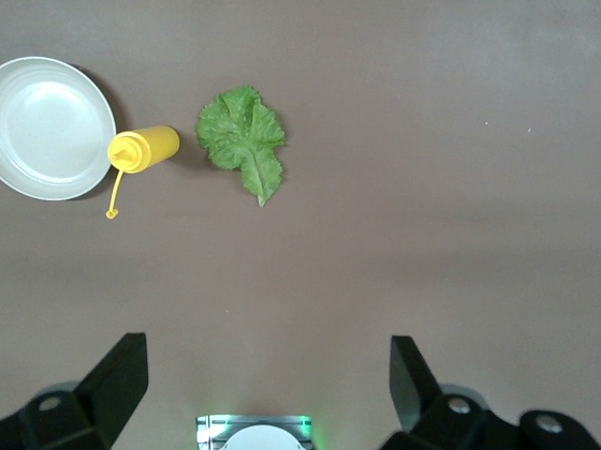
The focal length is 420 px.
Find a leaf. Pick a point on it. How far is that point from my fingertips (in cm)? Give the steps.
Where the fingertips would meet: at (272, 345), depth ≈ 16.4 cm
Leaf: at (238, 129), depth ≈ 58.5 cm
Forward = object depth - fingertip depth = 58.5 - 16.4 = 42.1 cm
Right of the fingertips ≈ -7.5 cm
Down from the fingertips ≈ -15.2 cm
Distance = √(forward² + right² + down²) = √(42.1² + (-7.5)² + (-15.2)²) = 45.4 cm
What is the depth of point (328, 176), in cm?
61.6
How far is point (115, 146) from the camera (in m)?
0.451
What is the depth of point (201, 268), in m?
0.646
